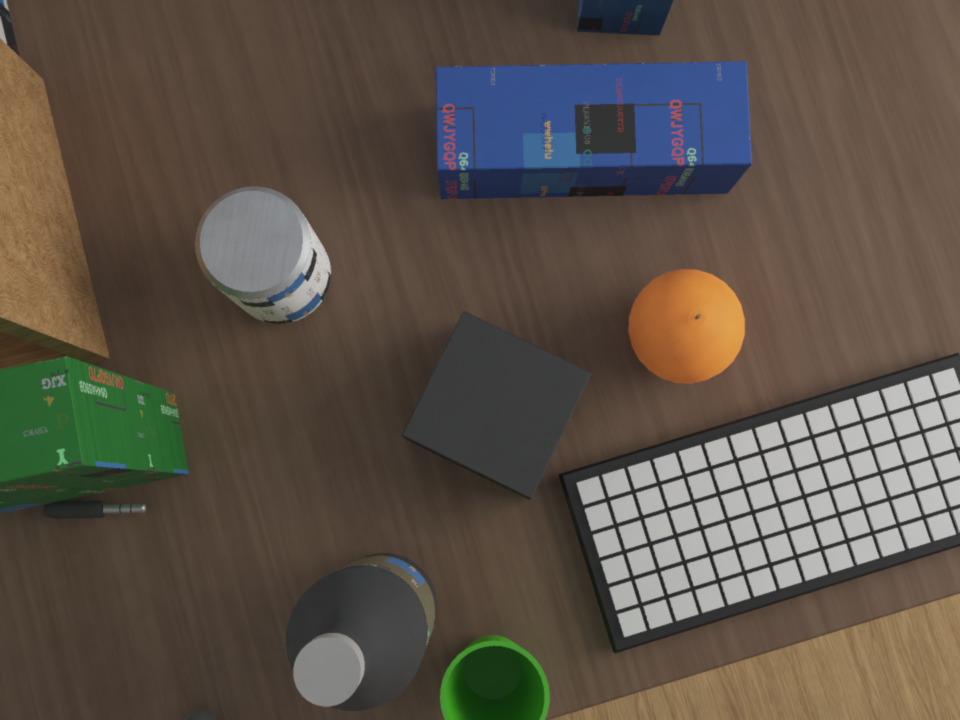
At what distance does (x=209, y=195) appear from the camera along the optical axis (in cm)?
83.5

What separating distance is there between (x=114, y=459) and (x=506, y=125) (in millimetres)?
335

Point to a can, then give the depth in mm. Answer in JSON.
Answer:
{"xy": [263, 254], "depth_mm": 718}

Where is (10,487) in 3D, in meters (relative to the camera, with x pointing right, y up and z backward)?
(-0.263, -0.072, -0.631)

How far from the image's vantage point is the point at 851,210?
2.738 ft

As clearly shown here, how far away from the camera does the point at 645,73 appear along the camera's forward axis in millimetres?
768

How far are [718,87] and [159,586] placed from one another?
0.52m

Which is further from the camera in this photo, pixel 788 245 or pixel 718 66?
pixel 788 245

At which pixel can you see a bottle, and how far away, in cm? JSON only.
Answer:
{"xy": [361, 632], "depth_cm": 54.9}

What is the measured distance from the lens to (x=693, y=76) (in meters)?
0.77

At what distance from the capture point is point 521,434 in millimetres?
750

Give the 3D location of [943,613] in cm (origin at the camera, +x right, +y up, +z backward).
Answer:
(58.4, -32.0, -141.9)

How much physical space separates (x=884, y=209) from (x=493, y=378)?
1.071 feet

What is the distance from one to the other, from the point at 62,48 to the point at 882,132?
0.62 meters

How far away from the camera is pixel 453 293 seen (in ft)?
2.71

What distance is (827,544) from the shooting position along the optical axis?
78.8 centimetres

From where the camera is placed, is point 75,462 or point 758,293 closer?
point 75,462

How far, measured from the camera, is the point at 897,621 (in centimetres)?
141.8

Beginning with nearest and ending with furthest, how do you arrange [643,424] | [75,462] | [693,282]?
1. [75,462]
2. [693,282]
3. [643,424]
